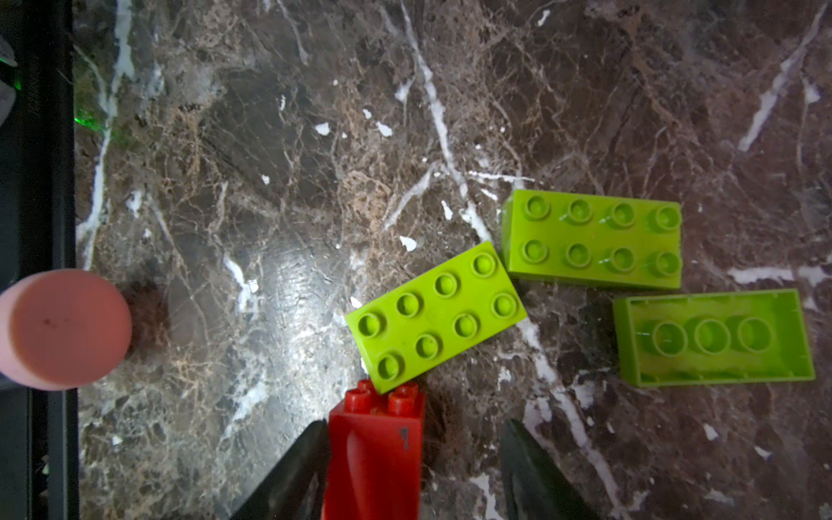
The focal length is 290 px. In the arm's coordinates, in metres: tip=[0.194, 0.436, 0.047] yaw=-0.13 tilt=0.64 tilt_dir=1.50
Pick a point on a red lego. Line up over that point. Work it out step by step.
Red lego: at (377, 423)
Where the gripper would land: (409, 436)
Error right in the picture ≈ -0.011 m
Error up in the picture ≈ 0.005 m
Picture right, in the arm's axes = (cos(yaw), sin(yaw)) = (cos(-0.13), sin(-0.13)) = (0.992, -0.130)
Picture up, in the arm's axes = (-sin(yaw), cos(yaw)) = (0.130, 0.992)
Move = error right · picture right + error up · picture up = -0.011 · (0.992, -0.130) + 0.005 · (0.130, 0.992) = (-0.010, 0.006) m
Goal = tip + move = (0.194, 0.436) + (-0.010, 0.006) = (0.184, 0.442) m
Distance to move = √((-0.010)² + 0.006²) = 0.012 m
Lined up already (within 0.02 m)? 0.012 < 0.02, so yes
